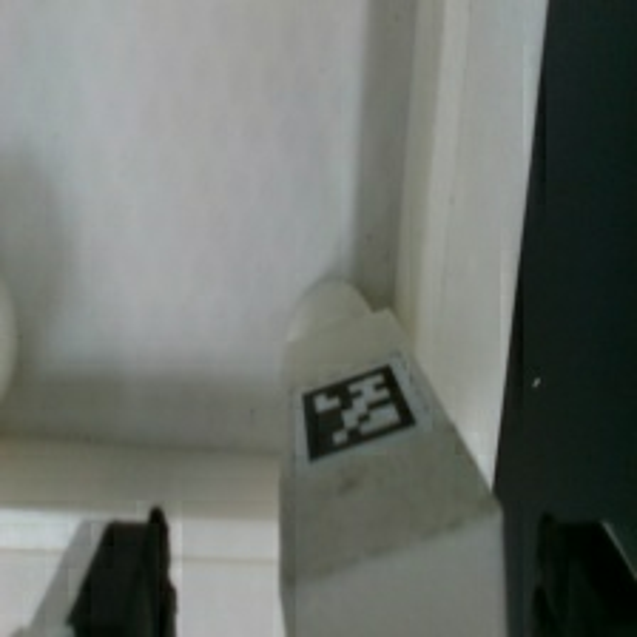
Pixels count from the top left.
1. Can you tell how far the spot at pixel (601, 359) is from the camera (meters)? Roughly is fine. Number only.
0.17
2. Can you tell me which is farther away, the spot at pixel (464, 339) or the spot at pixel (328, 234)?
spot at pixel (328, 234)
3. Is it the spot at pixel (86, 46) or the spot at pixel (305, 510) that's closer to the camera?
spot at pixel (305, 510)
4. dist the spot at pixel (328, 234) to the spot at pixel (442, 382) (meters)? Roughly is fine. Number only.
0.05
5. Estimate the camera's range to the spot at pixel (149, 342). [meters] Roughly is fine. Number only.
0.15
6. Range to the spot at pixel (442, 382) (meters)? Roughly is fine. Number only.
0.13
